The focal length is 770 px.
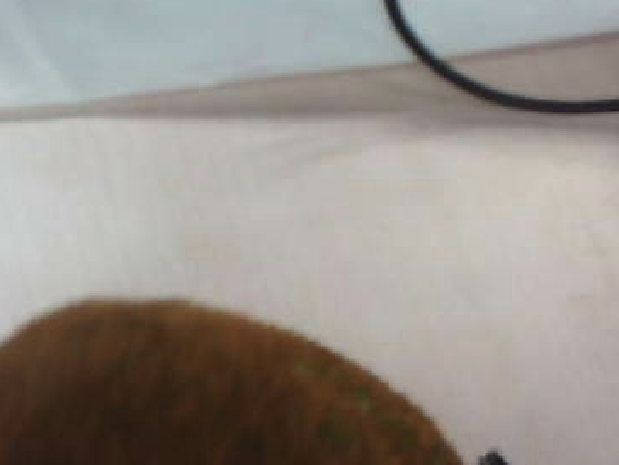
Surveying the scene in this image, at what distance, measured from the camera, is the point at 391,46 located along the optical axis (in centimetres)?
16.5

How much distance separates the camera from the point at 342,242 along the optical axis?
0.158m

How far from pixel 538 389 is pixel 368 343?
0.032 metres

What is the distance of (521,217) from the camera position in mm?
167

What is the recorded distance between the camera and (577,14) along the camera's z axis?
16.5 cm

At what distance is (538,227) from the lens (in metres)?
0.167

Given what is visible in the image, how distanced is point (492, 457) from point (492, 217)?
75mm

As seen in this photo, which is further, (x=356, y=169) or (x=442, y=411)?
(x=356, y=169)

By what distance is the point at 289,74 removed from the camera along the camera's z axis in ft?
0.542

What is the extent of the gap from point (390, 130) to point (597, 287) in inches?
2.07

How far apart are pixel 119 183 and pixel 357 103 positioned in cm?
5.7

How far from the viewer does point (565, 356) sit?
154 millimetres

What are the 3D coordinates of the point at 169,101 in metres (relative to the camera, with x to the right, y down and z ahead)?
(-0.031, -0.029, 0.168)

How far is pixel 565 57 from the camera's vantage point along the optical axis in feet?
0.621

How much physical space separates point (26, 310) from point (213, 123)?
56 mm

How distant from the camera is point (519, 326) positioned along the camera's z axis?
0.155 meters

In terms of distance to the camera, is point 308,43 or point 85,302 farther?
point 308,43

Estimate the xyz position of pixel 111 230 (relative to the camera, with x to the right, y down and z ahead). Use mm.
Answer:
(-39, 0, 151)

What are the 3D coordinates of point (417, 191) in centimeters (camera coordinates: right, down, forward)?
(2.3, -0.9, 16.6)

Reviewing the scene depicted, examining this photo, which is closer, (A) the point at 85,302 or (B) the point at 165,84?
(A) the point at 85,302
